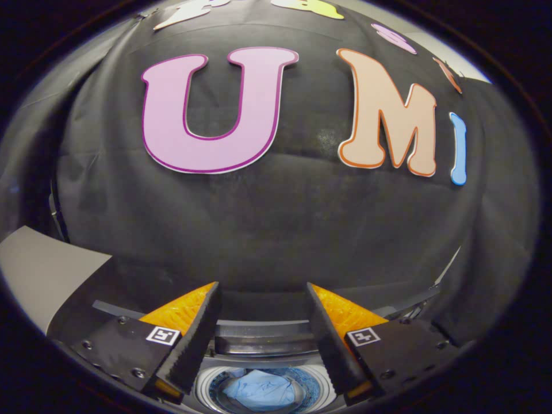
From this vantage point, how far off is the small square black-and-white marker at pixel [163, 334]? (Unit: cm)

5.4

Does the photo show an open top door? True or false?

False

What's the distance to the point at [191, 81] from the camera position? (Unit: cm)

24.7

